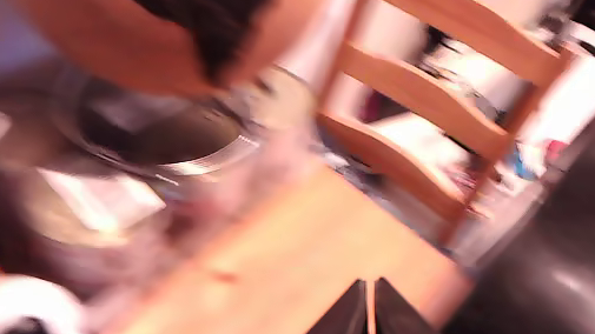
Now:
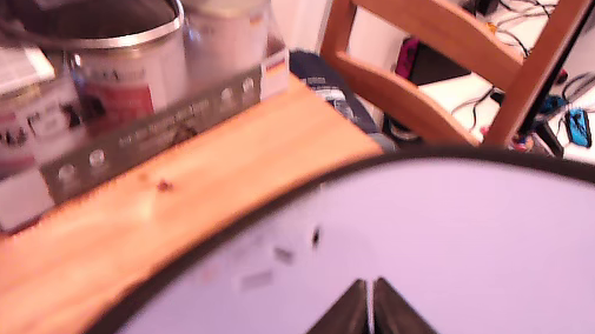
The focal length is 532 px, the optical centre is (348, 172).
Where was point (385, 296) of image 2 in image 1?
on the gripper
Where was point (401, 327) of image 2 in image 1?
on the gripper
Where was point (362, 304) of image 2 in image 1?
on the gripper
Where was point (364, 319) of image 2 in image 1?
on the gripper
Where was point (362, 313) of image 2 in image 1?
on the gripper
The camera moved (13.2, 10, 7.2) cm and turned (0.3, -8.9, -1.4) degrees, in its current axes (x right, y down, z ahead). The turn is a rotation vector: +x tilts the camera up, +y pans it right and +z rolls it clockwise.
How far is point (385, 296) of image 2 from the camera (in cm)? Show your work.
Same point in image 1: it moves with the camera, so can't triangulate
Depth ~ 11.9 cm
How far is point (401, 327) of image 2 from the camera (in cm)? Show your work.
Same point in image 1: it moves with the camera, so can't triangulate
Depth ~ 10.3 cm
